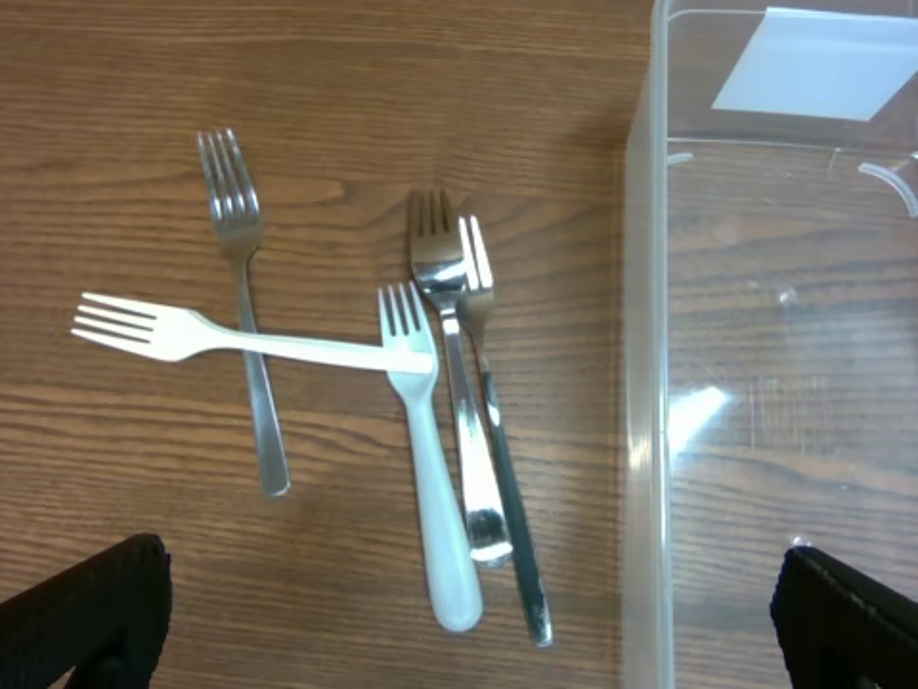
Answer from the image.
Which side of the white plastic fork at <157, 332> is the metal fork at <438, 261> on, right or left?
right
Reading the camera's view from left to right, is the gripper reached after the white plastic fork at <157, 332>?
yes
